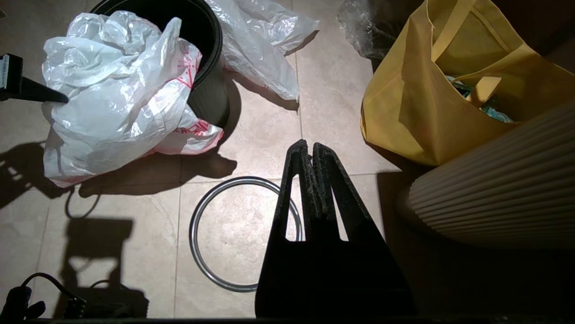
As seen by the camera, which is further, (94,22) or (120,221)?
(120,221)

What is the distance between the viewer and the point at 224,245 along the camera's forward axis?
2.164 feet

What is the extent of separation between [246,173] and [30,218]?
51.0 centimetres

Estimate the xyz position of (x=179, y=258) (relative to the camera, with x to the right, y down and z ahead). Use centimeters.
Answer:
(-24.5, 20.9, 64.9)

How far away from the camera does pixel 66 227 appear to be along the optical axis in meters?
0.665

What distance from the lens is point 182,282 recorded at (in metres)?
0.635

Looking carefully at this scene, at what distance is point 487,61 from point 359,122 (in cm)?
32.7

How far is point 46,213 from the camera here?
673 mm

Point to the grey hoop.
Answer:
[243, 233]

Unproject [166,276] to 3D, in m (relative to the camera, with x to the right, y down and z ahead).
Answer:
(-0.267, 0.246, 0.637)

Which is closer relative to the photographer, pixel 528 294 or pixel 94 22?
pixel 94 22

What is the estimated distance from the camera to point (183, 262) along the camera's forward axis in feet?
2.122

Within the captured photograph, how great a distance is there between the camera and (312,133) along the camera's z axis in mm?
750

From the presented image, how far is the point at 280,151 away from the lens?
72.9 centimetres

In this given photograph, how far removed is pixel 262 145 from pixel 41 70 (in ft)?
2.047

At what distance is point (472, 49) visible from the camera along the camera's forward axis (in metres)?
0.493

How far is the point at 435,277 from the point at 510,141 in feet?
1.307

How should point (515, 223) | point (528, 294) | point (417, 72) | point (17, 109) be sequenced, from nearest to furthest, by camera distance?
1. point (515, 223)
2. point (417, 72)
3. point (528, 294)
4. point (17, 109)
